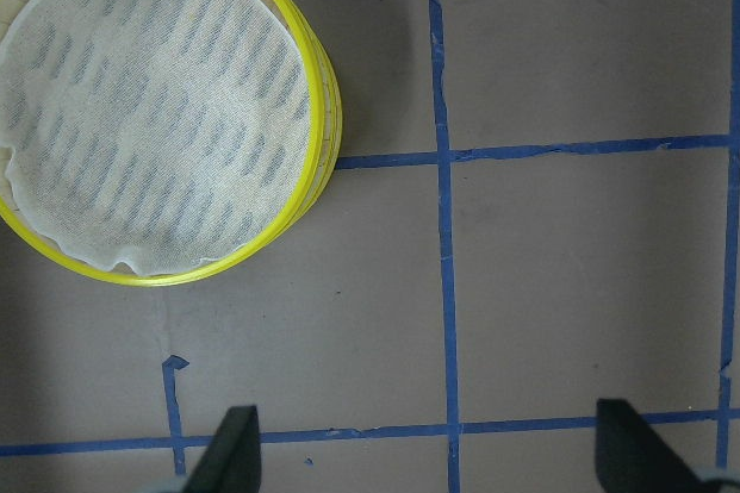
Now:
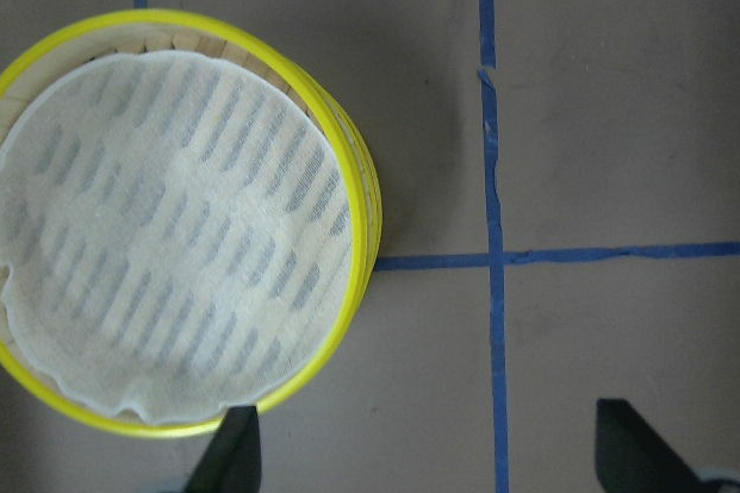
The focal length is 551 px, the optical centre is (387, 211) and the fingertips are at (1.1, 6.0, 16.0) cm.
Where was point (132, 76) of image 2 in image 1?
out of view
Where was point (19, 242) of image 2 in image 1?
[19, 129]
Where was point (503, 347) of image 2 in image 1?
[450, 234]
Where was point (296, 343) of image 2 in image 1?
[265, 213]
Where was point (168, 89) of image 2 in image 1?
out of view
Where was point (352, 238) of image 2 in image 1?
[312, 120]
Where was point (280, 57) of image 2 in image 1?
out of view
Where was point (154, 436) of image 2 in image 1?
[144, 284]
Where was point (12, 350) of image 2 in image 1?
[17, 216]
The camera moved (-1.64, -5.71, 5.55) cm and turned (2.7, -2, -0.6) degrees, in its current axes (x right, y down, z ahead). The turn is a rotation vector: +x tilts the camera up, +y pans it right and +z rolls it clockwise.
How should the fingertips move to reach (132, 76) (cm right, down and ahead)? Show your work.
Same point in image 1: out of view, so can't triangulate
Depth by eye ≈ 29.5 cm
Right of the camera = (x - centre x) * depth / focal length = (132 - 387) * 29.5 / 551 = -13.7 cm
Down from the camera = (y - centre y) * depth / focal length = (76 - 211) * 29.5 / 551 = -7.2 cm
Offset = (right, down, depth) - fingertips = (-13.7, -7.2, 29.5) - (1.1, 6.0, 16.0) = (-14.8, -13.2, 13.5) cm
Is that point where the fingertips would close? no
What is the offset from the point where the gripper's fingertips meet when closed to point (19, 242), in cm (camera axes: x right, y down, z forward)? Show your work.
Same point in image 1: (19, 129)
Lens distortion: small
With the camera's turn undone = (19, 129) rotated by (-2.7, 2, 0.6) degrees = (49, 153)
Shift in y = 153 - 242 = -89 px
Pixels from centre = 153 - 211 = -58 px
Depth = (focal length * move down - pixels from centre * move ahead) / shift = (551 * (-5.71) - (-58) * 5.55) / (-89) = (-3146.21 - (-321.9)) / (-89) = -2824.31 / (-89) = 31.7 cm
Right of the camera = (x - centre x) * depth / focal length = (19 - 387) * 31.7 / 551 = -21.2 cm
Down from the camera = (y - centre y) * depth / focal length = (242 - 211) * 31.7 / 551 = 1.8 cm
Offset = (right, down, depth) - fingertips = (-21.2, 1.8, 31.7) - (1.1, 6.0, 16.0) = (-22.3, -4.2, 15.7) cm
Is that point where the fingertips would close? no
